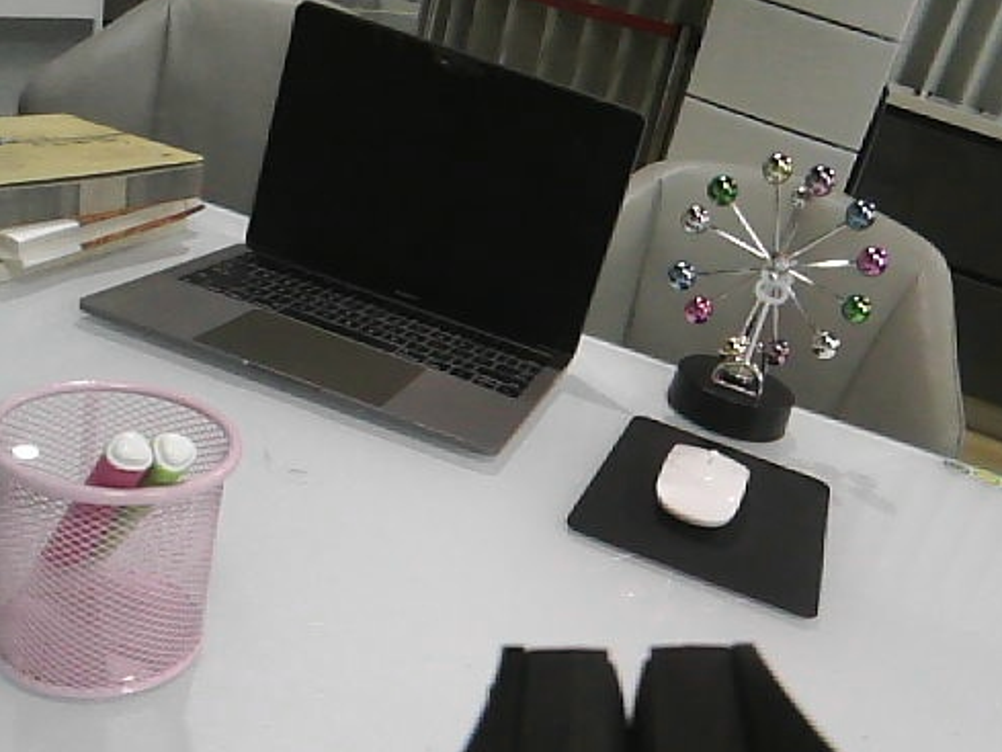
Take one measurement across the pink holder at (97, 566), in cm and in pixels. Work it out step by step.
Actual size ≈ 12.6 cm
Edges: (111, 384), (111, 693)
Size in the image = 693 − 384 = 309 px
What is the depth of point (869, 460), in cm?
85.9
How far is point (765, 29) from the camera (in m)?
3.083
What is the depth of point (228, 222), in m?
0.932
